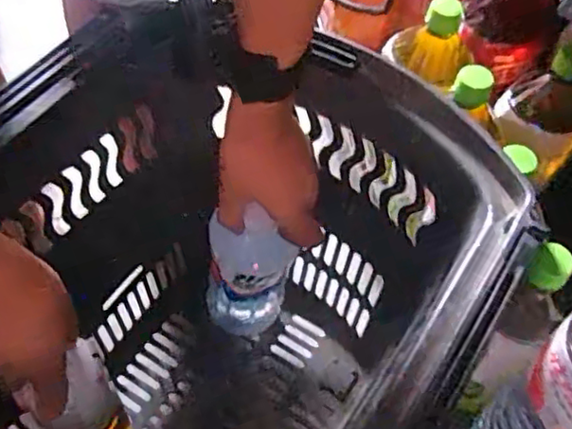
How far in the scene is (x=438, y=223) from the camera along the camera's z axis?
0.533m

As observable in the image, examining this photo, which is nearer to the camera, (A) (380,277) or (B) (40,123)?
(B) (40,123)

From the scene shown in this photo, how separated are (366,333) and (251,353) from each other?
14.0 centimetres

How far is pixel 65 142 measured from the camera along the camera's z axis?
515 mm

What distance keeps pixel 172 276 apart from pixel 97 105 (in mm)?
268

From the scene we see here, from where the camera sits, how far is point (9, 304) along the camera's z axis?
15.28 inches

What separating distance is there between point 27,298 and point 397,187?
31.8 cm

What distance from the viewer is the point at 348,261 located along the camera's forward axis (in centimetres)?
67.2

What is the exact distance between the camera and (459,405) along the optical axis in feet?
1.799

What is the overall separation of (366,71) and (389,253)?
17.5cm

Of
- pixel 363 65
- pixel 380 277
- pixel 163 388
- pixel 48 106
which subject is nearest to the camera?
pixel 48 106

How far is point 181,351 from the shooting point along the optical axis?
2.408 ft

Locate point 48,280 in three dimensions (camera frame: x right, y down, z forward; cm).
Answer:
(-15.9, 4.6, 42.2)

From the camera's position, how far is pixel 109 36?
519 millimetres

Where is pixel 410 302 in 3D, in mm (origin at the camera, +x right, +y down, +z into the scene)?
(119, 86, 596)

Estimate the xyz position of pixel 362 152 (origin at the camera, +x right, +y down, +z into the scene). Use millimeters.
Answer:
(69, -53, 578)

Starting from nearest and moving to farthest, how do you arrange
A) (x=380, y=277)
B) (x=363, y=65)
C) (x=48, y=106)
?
(x=48, y=106)
(x=363, y=65)
(x=380, y=277)

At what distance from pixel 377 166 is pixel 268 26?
22.1 centimetres

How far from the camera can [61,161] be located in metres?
0.518

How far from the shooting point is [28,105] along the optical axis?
0.473 metres

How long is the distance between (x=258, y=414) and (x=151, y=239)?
0.231m

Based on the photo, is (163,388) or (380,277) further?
(163,388)

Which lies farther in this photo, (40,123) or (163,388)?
(163,388)
